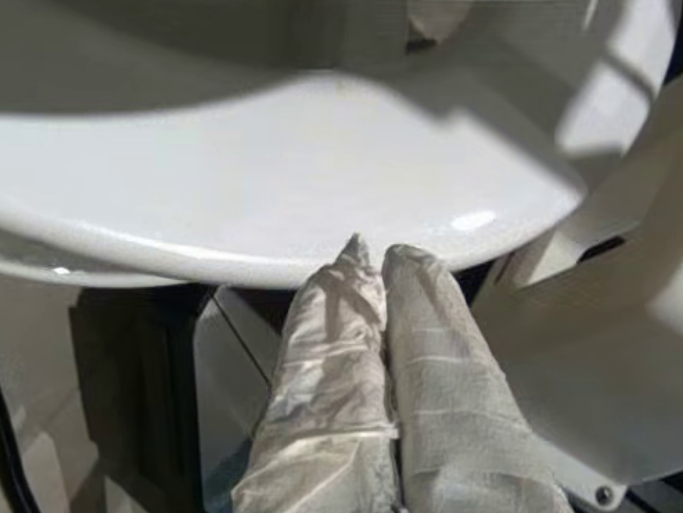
The estimated depth of the surface at (613, 505) from the camera is 58.5 centimetres.
The distance from the camera to the white moulded body cover seen at (650, 345) is 50.8 centimetres.
The range from the camera to the surface at (633, 412) is 54.7 centimetres.
As the crow flies, the white moulded body cover seen at (650, 345) to the surface at (665, 461) is 9.9 centimetres.
